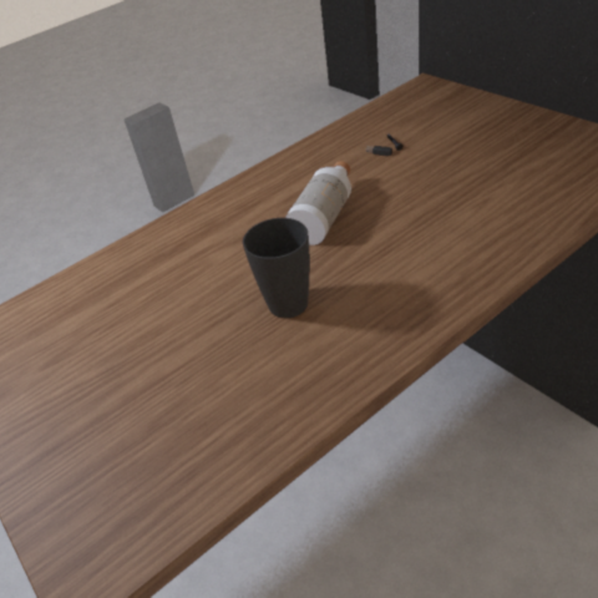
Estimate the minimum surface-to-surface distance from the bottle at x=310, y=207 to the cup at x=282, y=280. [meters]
0.10 meters
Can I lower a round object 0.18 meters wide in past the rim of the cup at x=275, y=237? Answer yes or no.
No
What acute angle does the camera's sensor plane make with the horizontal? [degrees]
48°
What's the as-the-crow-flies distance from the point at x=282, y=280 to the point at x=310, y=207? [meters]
0.19 meters
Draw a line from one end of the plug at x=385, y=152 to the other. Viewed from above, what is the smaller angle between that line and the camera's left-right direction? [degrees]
27°
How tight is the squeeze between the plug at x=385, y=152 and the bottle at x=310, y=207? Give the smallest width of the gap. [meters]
0.11 meters
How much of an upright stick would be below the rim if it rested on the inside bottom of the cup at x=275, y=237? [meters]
0.12 meters
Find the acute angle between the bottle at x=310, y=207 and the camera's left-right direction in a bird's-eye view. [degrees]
67°
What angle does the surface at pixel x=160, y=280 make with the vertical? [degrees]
90°
